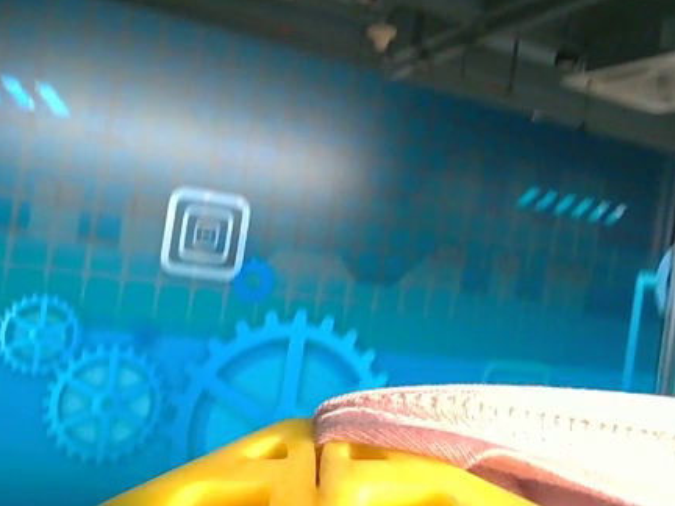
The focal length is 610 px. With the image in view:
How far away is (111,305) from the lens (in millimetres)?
627

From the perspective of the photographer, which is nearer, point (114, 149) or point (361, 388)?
point (114, 149)

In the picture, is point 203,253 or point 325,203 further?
point 325,203

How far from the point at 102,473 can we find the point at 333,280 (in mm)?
328

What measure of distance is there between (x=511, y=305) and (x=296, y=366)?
1.032ft

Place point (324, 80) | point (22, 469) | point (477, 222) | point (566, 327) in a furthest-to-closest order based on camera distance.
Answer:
point (566, 327), point (477, 222), point (324, 80), point (22, 469)

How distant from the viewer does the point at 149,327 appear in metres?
0.644

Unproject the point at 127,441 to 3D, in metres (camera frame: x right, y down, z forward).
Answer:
(-0.224, 0.200, 0.643)

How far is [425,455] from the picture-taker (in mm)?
80

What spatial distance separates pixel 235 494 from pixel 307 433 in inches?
0.64

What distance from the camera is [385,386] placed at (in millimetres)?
767

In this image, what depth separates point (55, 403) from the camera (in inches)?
24.04

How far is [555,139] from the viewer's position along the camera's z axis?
0.846 metres

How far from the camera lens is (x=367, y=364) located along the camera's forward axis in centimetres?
75.5

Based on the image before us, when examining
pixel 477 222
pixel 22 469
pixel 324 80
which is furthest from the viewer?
pixel 477 222

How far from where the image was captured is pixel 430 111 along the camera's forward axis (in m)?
0.765

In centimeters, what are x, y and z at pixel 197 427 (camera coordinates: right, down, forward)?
(-15.5, 19.3, 67.3)

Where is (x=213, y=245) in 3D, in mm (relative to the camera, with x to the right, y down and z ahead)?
(-137, -8, 666)

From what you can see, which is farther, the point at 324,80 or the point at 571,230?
the point at 571,230

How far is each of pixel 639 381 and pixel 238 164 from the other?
0.692m

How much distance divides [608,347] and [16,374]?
30.87 inches

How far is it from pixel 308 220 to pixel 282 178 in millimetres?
58

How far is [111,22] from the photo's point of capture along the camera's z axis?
60.2 centimetres
